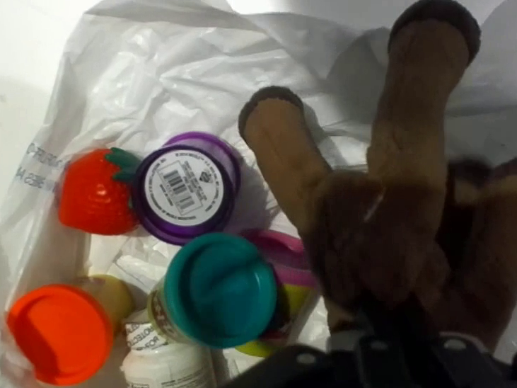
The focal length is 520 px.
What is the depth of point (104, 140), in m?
0.266
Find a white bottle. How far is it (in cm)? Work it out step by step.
Location: (167, 367)
Endpoints: (125, 377), (211, 356)
Apparent span = √((211 - 125)² + (377 - 356)²) = 89 px
Physical span ≈ 4.6 cm
Distance from the camera = focal length × physical span / apparent span = 520 × 4.6 / 89 = 26.9 cm
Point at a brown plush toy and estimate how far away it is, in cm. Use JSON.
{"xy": [424, 229], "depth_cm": 15.3}
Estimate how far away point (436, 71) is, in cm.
15.9
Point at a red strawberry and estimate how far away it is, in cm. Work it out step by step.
Location: (95, 208)
Endpoints: (97, 233), (99, 149)
Apparent span = √((99 - 97)² + (233 - 149)²) = 84 px
Physical span ≈ 4.2 cm
Distance from the camera = focal length × physical span / apparent span = 520 × 4.2 / 84 = 26.0 cm
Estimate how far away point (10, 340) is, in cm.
25.6
